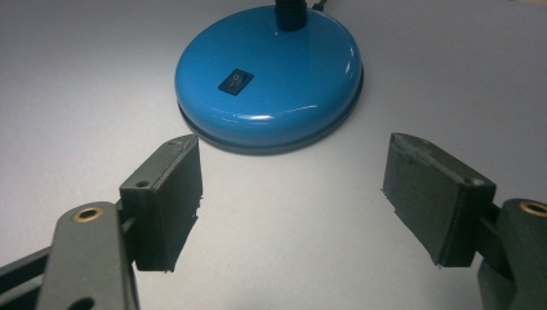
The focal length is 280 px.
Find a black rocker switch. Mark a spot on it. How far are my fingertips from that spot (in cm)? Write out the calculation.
Where the fingertips would meet: at (294, 176), depth ≈ 11.2 cm
Black rocker switch: at (235, 80), depth ≈ 18.7 cm
Forward = object depth - fingertip depth = 18.7 - 11.2 = 7.5 cm
Right of the fingertips ≈ -3.4 cm
Down from the fingertips ≈ -5.8 cm
Distance = √(forward² + right² + down²) = √(7.5² + (-3.4)² + (-5.8)²) = 10.1 cm
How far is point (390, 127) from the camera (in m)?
0.185
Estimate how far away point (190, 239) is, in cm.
15.7
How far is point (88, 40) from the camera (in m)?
0.281
